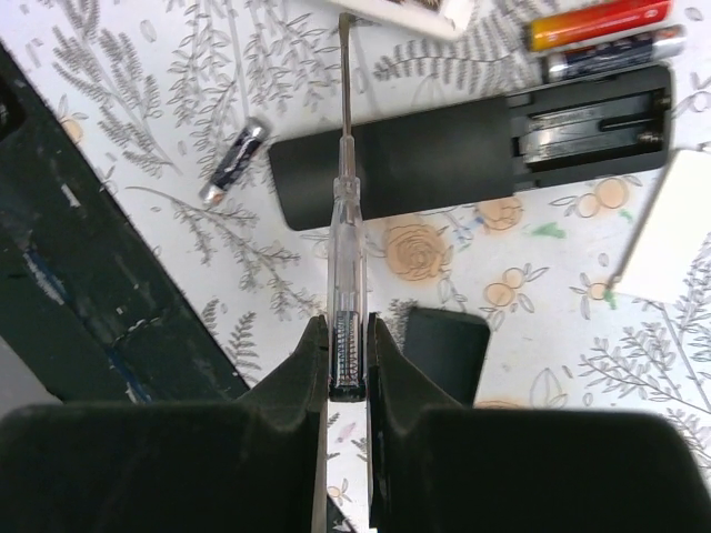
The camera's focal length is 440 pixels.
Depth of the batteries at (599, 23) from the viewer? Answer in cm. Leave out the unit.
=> 14.5
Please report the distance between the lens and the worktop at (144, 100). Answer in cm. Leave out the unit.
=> 18.8
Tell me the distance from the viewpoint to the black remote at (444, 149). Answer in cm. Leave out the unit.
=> 16.5
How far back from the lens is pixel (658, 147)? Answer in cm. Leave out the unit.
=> 15.5
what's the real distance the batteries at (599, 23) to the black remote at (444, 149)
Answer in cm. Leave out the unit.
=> 6.4
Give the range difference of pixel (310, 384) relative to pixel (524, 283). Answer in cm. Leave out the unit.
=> -10.4
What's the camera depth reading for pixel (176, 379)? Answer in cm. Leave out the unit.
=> 24.7
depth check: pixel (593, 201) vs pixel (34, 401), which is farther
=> pixel (34, 401)
